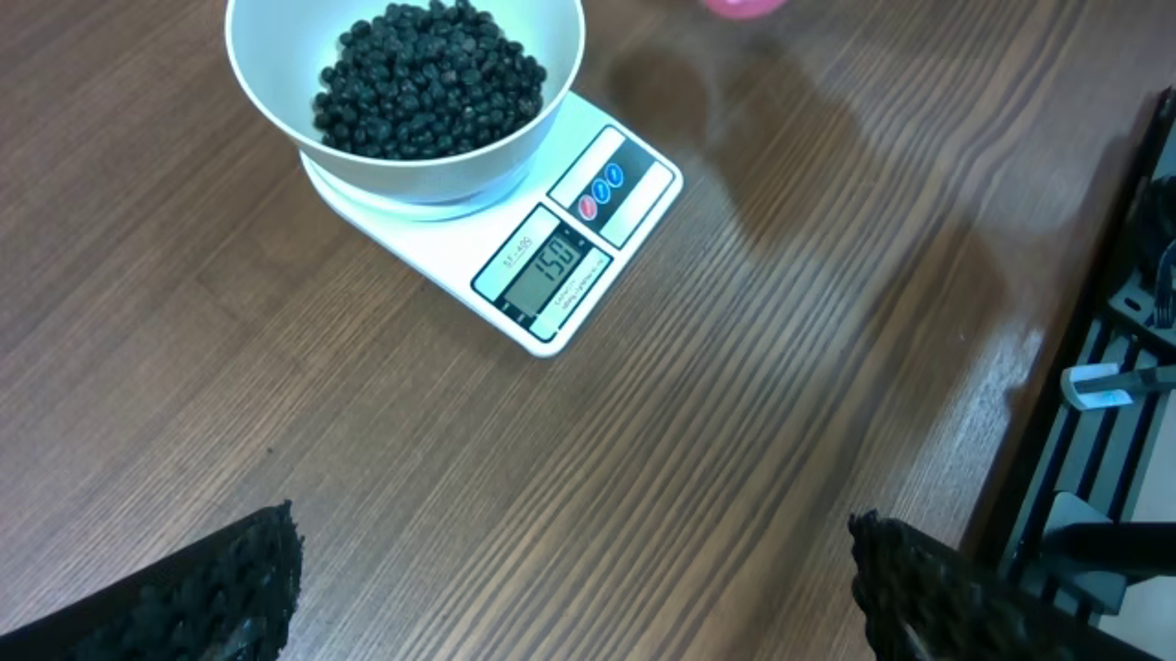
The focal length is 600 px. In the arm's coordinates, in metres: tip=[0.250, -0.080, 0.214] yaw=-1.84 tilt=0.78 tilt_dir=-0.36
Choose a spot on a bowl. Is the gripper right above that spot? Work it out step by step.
Bowl: at (283, 33)
Where the gripper would land: (551, 534)
Error right in the picture ≈ -0.146 m
Error up in the picture ≈ 0.244 m
Picture right, in the arm's axes = (cos(yaw), sin(yaw)) = (cos(-1.84), sin(-1.84)) = (-0.266, -0.964)
Picture up, in the arm's axes = (-sin(yaw), cos(yaw)) = (0.964, -0.266)
Move = error right · picture right + error up · picture up = -0.146 · (-0.266, -0.964) + 0.244 · (0.964, -0.266) = (0.274, 0.076) m
Target = tip + move = (0.250, -0.080) + (0.274, 0.076) = (0.524, -0.004) m
Length of the move = √(0.274² + 0.076²) = 0.284 m
Lined up (within 0.02 m)? 0.284 ≥ 0.02, so no
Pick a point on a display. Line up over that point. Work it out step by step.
Display: at (548, 268)
Where the gripper would land: (551, 534)
Error right in the picture ≈ -0.005 m
Error up in the picture ≈ 0.144 m
Picture right, in the arm's axes = (cos(yaw), sin(yaw)) = (cos(-1.84), sin(-1.84)) = (-0.266, -0.964)
Picture up, in the arm's axes = (-sin(yaw), cos(yaw)) = (0.964, -0.266)
Move = error right · picture right + error up · picture up = -0.005 · (-0.266, -0.964) + 0.144 · (0.964, -0.266) = (0.140, -0.033) m
Target = tip + move = (0.250, -0.080) + (0.140, -0.033) = (0.390, -0.113) m
Length of the move = √(0.140² + (-0.033)²) = 0.144 m
Lined up before moving (within 0.02 m)? 0.144 ≥ 0.02, so no
